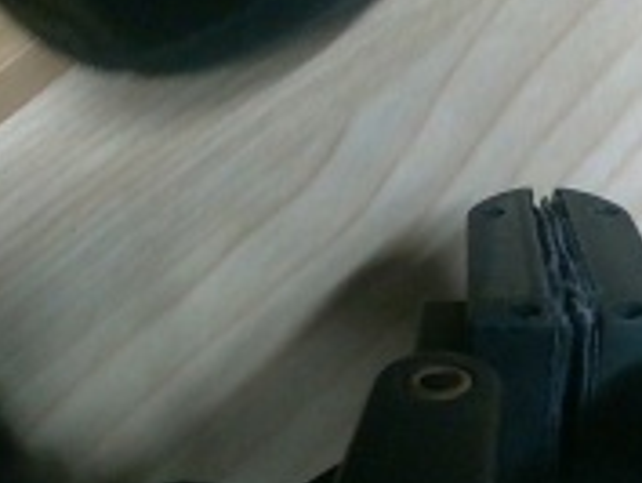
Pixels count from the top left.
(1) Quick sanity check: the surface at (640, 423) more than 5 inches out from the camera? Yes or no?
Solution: No
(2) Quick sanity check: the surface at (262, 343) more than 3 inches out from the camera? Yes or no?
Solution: Yes
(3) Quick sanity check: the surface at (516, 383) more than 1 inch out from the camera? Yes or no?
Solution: Yes
